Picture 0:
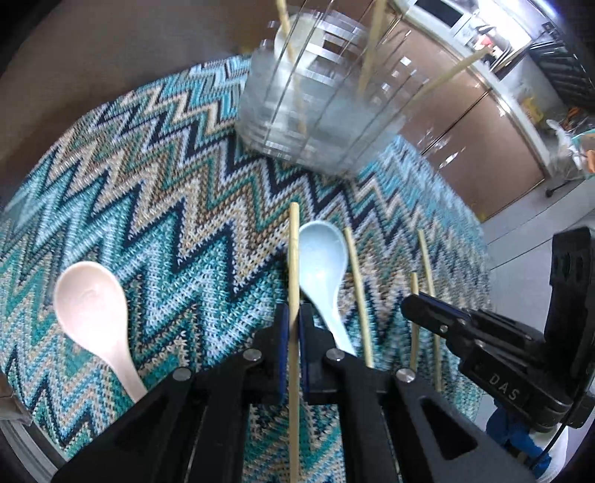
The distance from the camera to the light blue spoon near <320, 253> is 6.4 inches.
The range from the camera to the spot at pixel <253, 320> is 5.5 inches.
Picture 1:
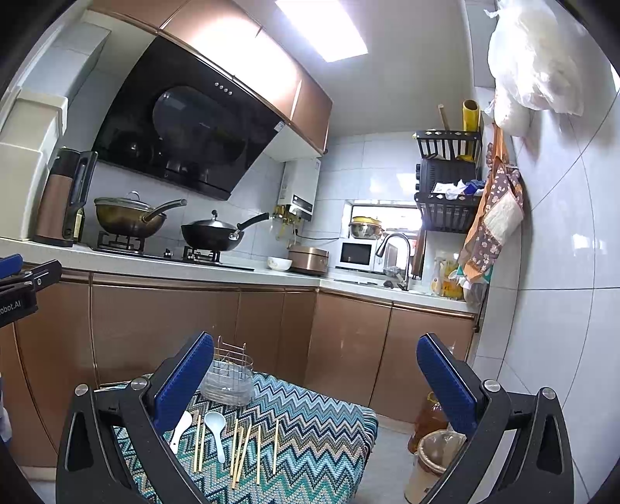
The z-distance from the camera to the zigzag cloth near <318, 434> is 18.3 inches.
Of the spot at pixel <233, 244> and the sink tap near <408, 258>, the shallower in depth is the spot at pixel <233, 244>.
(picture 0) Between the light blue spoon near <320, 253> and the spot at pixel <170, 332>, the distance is 4.5 inches.
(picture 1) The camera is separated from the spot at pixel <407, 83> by 47.3 inches.
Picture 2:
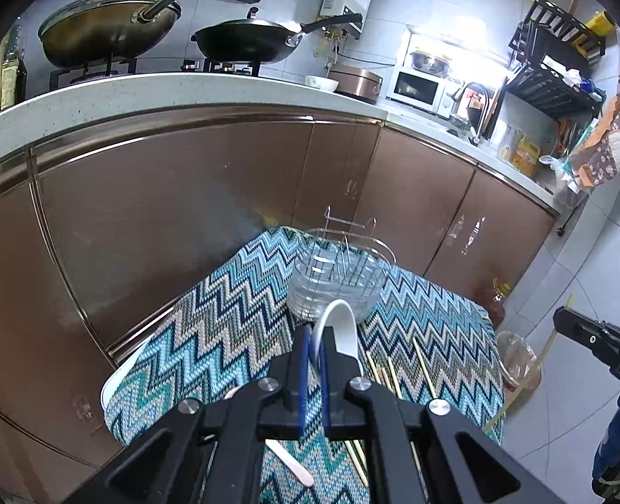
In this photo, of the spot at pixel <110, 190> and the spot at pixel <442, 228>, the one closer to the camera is the spot at pixel <110, 190>.
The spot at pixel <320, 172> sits 28.7 inches from the camera.
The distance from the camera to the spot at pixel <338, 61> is 54.3 inches.
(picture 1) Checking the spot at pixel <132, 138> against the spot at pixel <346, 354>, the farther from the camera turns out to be the spot at pixel <346, 354>.
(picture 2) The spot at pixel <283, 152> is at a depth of 20.6 inches.
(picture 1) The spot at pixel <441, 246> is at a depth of 62.8 inches.
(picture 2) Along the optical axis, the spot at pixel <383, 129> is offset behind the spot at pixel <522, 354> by 12.6 inches.
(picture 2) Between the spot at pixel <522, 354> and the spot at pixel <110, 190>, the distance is 50.5 inches.
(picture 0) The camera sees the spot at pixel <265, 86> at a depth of 5.6 inches.
